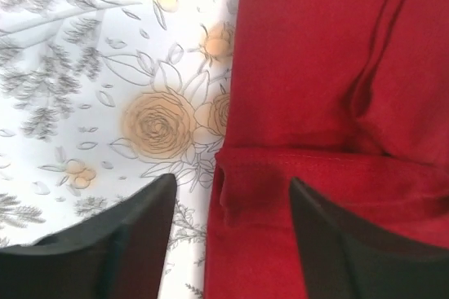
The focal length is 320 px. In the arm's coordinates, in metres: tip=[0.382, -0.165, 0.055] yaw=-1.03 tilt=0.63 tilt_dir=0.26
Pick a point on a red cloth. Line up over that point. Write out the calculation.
Red cloth: at (365, 97)
Where the gripper would land: (226, 176)
Offset right in the image ≈ 0.075 m
Offset up in the image ≈ 0.037 m
Image right, in the arm's axes = (cos(yaw), sin(yaw)) = (cos(-1.03), sin(-1.03)) = (0.515, -0.857)
Image up, in the arm's axes = (-sin(yaw), cos(yaw)) = (0.857, 0.515)
Move = offset right * image right + offset up * image up = 0.075 * (0.515, -0.857) + 0.037 * (0.857, 0.515) = (0.070, -0.045) m
Target = tip + move = (0.382, -0.165) + (0.070, -0.045) = (0.452, -0.210) m
Length of the move = sqrt(0.070^2 + (-0.045)^2) = 0.083 m
Lined up before moving (within 0.02 m)? 0.083 >= 0.02, so no
